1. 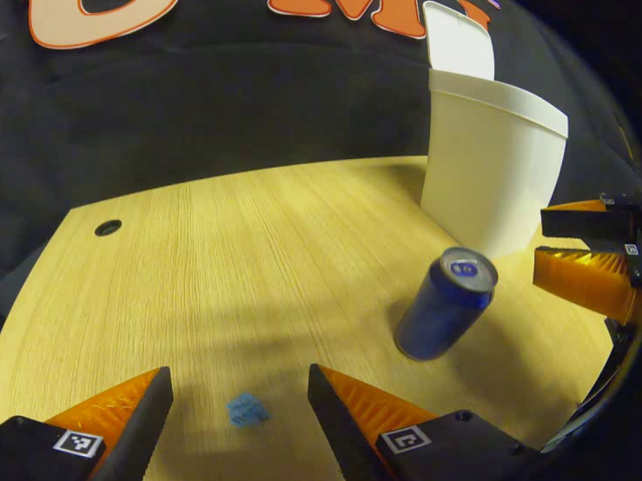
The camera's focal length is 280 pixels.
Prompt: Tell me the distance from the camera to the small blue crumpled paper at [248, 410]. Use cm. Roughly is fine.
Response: Around 18 centimetres

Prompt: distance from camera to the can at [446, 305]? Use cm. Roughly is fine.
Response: Around 19 centimetres

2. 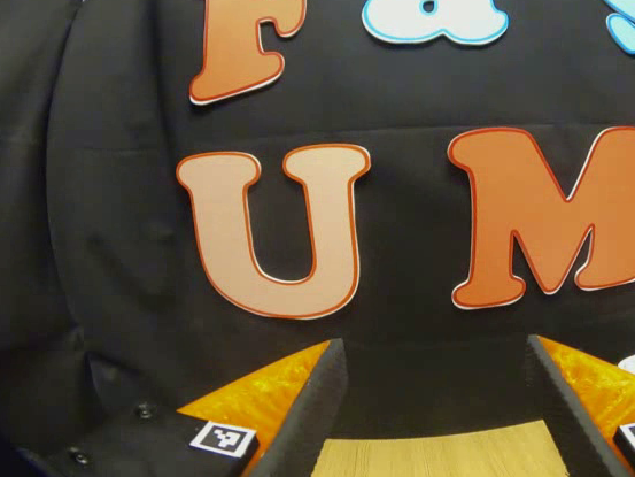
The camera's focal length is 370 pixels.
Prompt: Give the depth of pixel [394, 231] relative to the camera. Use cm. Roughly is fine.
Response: Around 54 centimetres

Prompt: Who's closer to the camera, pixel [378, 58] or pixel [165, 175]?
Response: Pixel [378, 58]

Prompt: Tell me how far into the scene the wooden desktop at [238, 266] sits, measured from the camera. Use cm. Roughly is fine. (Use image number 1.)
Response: Around 33 centimetres

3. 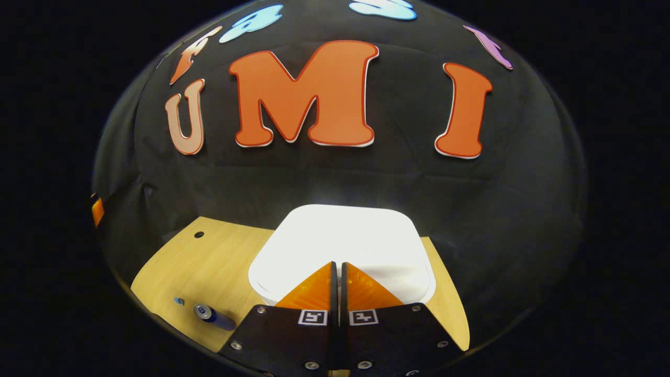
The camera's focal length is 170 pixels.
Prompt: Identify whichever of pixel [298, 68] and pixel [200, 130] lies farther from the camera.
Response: Pixel [200, 130]

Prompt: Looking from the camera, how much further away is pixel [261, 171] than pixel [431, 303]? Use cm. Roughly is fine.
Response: Around 17 centimetres

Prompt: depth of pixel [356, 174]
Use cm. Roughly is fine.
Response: Around 46 centimetres

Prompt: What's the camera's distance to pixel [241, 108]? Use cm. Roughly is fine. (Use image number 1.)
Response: Around 45 centimetres

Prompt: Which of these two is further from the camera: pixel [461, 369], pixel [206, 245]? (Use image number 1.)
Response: Pixel [206, 245]

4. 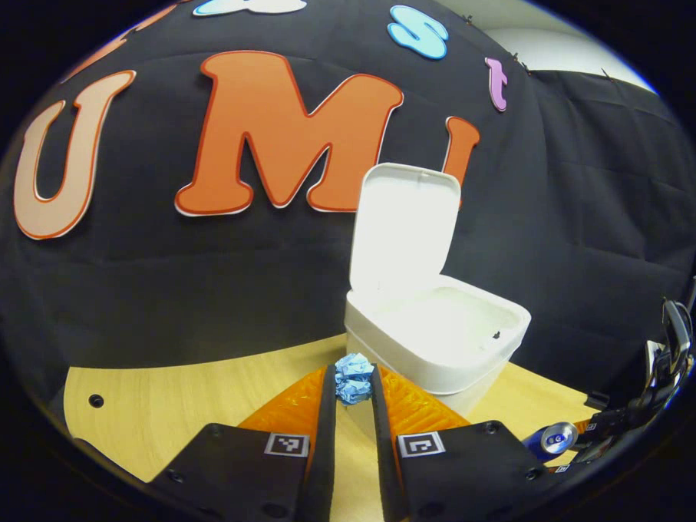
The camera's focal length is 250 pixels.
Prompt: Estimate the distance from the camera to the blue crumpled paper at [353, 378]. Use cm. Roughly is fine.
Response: Around 13 centimetres

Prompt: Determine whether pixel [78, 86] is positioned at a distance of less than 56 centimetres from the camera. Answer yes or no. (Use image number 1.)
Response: Yes

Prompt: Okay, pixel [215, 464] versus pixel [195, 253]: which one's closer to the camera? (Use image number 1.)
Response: Pixel [215, 464]

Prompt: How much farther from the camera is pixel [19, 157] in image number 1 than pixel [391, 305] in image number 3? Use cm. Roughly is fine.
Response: 18 centimetres

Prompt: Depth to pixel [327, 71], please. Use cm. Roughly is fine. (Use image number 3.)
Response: Around 29 centimetres

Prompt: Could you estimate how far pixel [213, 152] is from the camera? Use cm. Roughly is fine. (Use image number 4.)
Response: Around 28 centimetres

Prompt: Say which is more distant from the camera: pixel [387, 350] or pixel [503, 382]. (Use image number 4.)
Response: Pixel [503, 382]

